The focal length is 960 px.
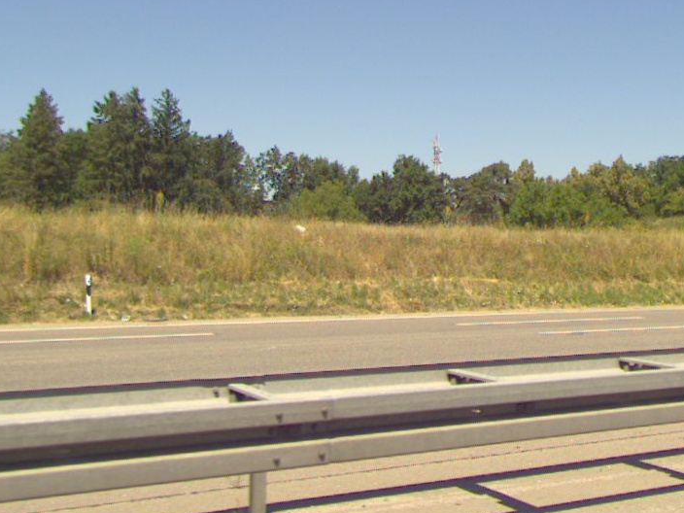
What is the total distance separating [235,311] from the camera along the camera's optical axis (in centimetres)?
2544

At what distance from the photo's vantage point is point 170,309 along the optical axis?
2502 cm

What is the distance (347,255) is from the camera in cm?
2946

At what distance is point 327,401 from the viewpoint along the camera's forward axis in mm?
4344

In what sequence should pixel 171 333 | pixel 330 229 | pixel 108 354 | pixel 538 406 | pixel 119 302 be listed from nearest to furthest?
1. pixel 538 406
2. pixel 108 354
3. pixel 171 333
4. pixel 119 302
5. pixel 330 229

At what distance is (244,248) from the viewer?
28.2 m

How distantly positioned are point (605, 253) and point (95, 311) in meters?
18.9

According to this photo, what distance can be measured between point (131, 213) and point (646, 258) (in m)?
18.9

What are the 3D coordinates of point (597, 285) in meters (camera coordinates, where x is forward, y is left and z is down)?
(32.80, -8.90, 0.96)

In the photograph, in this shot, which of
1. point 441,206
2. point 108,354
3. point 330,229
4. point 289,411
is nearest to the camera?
point 289,411

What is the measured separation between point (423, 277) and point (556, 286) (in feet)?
16.5

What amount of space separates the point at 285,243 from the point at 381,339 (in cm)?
1377

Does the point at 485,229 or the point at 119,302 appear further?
the point at 485,229

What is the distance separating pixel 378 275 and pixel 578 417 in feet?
80.4

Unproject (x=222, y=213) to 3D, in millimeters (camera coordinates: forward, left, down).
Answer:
(29423, 3575, -1286)

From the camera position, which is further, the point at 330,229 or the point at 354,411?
the point at 330,229

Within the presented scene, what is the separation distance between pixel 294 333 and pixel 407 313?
6.60m

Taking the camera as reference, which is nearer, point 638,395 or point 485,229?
point 638,395

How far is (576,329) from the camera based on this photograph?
1716 cm

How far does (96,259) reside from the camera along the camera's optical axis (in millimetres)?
26123

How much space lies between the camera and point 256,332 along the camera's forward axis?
17345 mm

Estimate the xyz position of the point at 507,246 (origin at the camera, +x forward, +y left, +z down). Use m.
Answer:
(33.06, -5.82, -0.35)

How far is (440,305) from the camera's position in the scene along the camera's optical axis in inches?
1061
